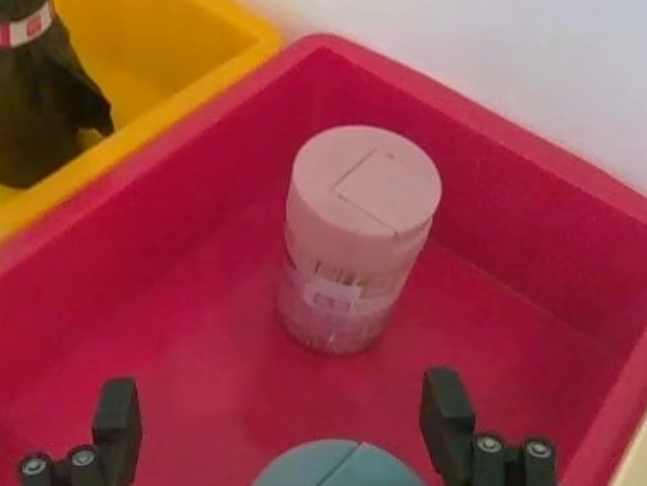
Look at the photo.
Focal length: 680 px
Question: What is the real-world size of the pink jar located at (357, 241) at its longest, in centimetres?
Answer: 8.9 centimetres

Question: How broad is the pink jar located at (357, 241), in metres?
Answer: 0.046 metres

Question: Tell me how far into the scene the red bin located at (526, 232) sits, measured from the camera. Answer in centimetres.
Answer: 27.1 centimetres

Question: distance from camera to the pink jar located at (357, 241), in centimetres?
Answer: 21.1 centimetres

